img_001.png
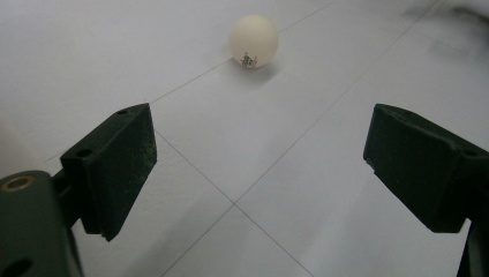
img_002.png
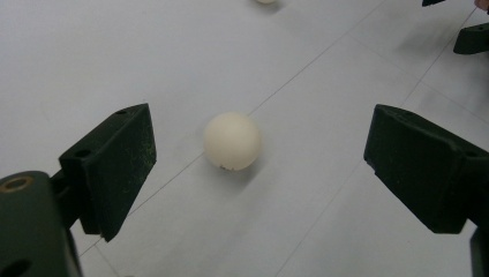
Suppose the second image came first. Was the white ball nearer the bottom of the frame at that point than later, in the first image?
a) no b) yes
b
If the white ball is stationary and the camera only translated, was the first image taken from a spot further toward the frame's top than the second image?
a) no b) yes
a
